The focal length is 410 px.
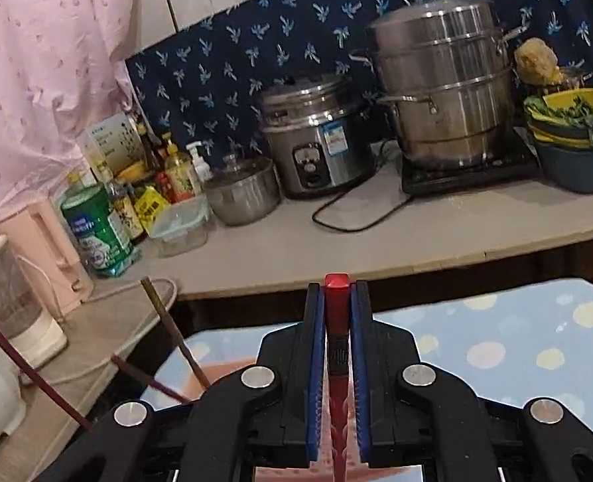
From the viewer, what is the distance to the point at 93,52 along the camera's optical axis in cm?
103.4

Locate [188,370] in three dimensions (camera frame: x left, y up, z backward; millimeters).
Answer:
(176, -212, -630)

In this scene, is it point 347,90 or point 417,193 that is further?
point 347,90

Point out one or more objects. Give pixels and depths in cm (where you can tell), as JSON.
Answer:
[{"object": "blue dotted cloth", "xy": [549, 347], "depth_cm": 41.7}, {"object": "bright red chopstick", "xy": [338, 453]}]

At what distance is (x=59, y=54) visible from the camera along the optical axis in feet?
3.10

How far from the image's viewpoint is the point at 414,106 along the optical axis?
0.72 metres

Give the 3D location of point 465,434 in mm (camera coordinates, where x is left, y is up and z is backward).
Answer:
(-29, -35, -63)

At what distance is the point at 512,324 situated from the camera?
1.568 ft

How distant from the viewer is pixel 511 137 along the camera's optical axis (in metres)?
0.76

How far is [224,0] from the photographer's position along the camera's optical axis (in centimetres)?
113.2

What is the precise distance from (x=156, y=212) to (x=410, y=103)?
0.74 metres

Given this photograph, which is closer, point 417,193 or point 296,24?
point 417,193

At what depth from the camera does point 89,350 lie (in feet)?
2.08

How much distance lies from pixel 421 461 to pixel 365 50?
110.6 cm

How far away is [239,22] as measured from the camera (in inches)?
41.46

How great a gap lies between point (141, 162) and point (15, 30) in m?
0.58

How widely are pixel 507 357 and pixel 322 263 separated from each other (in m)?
0.36
